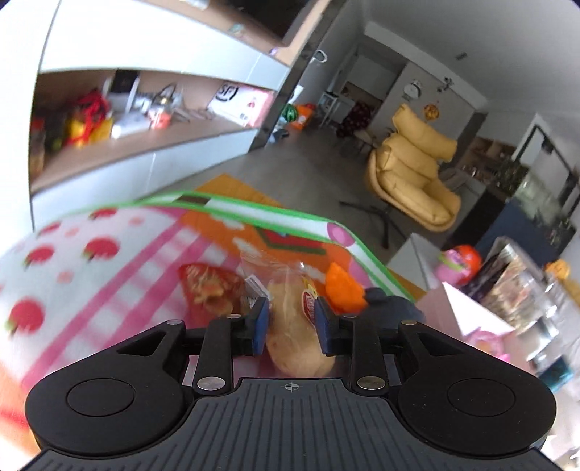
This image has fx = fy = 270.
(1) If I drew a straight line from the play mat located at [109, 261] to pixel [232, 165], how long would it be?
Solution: About 167 centimetres apart.
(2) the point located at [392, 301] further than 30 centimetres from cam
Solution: no
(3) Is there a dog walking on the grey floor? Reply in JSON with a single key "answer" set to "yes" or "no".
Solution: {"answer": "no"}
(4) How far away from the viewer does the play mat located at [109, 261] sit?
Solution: Roughly 17 centimetres.
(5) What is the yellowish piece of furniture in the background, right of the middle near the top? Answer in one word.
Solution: chair
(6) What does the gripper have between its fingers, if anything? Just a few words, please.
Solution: a rounded tan object with clear plastic
